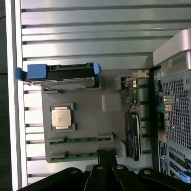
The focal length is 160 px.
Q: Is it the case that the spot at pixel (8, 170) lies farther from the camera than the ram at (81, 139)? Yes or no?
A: yes
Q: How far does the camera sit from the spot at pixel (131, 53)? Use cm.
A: The distance from the camera to the spot at pixel (131, 53) is 38.8 centimetres.
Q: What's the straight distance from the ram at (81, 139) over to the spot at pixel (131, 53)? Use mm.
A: The ram at (81, 139) and the spot at pixel (131, 53) are 240 millimetres apart.
